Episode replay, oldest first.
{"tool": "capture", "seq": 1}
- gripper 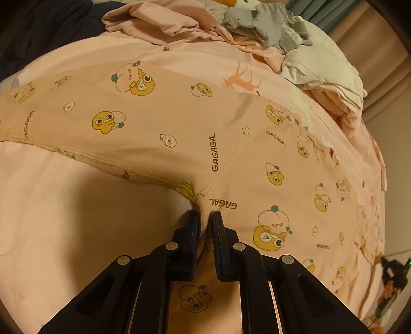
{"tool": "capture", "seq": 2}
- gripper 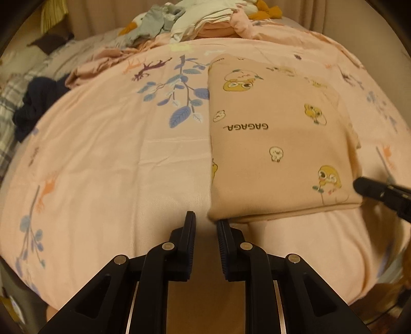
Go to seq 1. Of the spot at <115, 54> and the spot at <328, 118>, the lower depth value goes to the spot at <115, 54>.
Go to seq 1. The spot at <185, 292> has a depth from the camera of 8.3 centimetres.
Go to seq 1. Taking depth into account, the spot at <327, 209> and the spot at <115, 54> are 35.4 centimetres apart.
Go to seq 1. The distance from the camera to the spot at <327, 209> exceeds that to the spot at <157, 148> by 6.2 centimetres.
